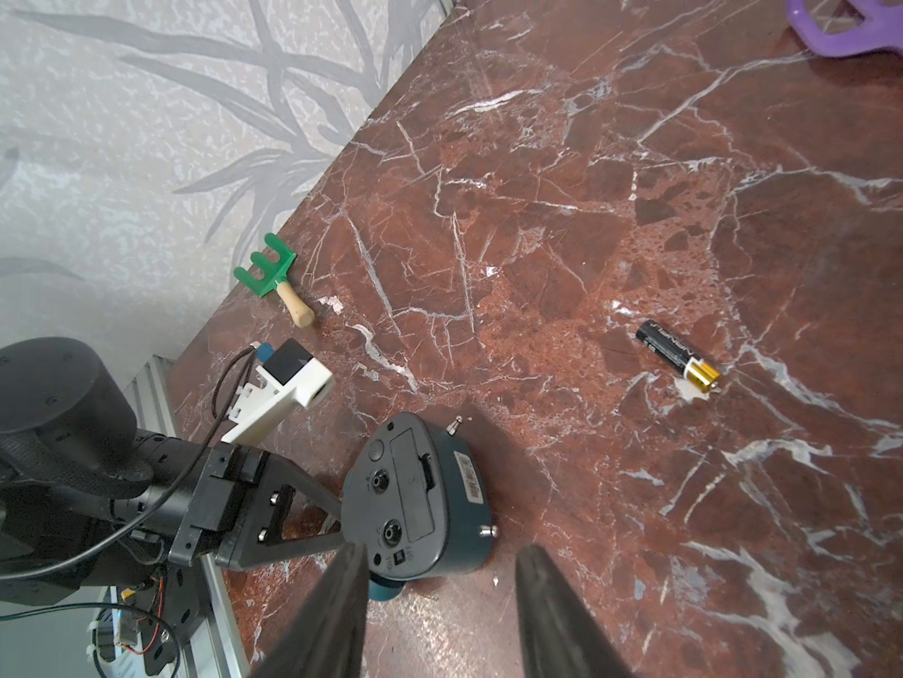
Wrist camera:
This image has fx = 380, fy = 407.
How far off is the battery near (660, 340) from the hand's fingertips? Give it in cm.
The battery near (660, 340) is 19.5 centimetres away.
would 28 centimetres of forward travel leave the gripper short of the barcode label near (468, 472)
no
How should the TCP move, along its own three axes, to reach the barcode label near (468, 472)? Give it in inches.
Move 0.7 inches to the right, 3.2 inches down and 4.4 inches forward.
